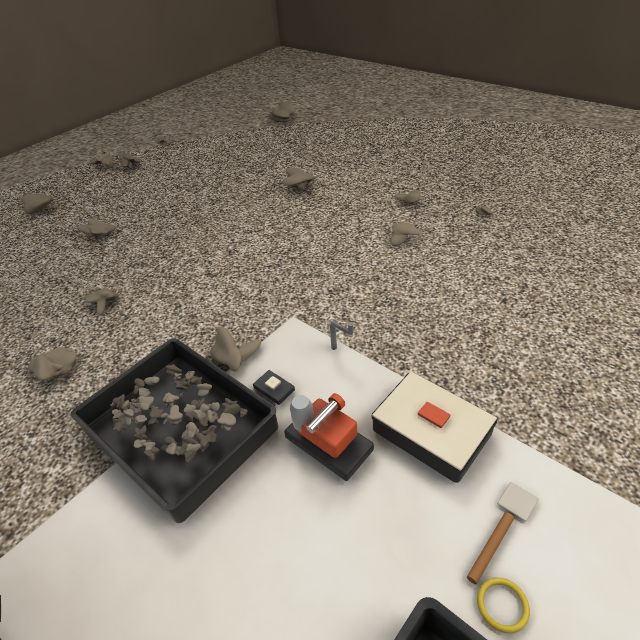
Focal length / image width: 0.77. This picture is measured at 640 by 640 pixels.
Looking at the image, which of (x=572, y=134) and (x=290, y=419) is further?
(x=572, y=134)

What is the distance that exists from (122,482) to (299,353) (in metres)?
0.520

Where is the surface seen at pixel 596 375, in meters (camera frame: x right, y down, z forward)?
(0.674, 0.135, 1.213)

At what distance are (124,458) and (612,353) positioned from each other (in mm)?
1210

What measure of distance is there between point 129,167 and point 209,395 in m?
1.388

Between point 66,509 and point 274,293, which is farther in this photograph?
point 274,293

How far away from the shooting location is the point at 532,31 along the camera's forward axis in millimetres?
2372

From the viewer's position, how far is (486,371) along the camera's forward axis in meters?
1.247

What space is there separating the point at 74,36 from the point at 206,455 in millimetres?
2329

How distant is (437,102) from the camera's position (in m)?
2.505

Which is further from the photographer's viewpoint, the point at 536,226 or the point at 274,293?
the point at 536,226

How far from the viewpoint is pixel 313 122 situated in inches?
95.88

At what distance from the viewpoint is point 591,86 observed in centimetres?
234.2

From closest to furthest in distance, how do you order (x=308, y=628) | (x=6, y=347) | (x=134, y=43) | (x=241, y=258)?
(x=308, y=628) < (x=6, y=347) < (x=241, y=258) < (x=134, y=43)

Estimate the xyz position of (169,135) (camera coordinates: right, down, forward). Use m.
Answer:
(-0.739, -0.906, 2.446)

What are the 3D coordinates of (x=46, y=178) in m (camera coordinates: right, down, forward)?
(-1.209, -0.625, 2.201)

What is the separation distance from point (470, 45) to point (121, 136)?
1.849m

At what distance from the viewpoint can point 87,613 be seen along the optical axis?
903mm

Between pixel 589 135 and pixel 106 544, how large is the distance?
2.303 m

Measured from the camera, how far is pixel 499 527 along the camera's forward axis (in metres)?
0.943

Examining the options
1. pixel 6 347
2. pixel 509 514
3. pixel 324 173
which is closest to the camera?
pixel 509 514

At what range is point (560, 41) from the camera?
2.320 metres

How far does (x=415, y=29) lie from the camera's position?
8.976ft
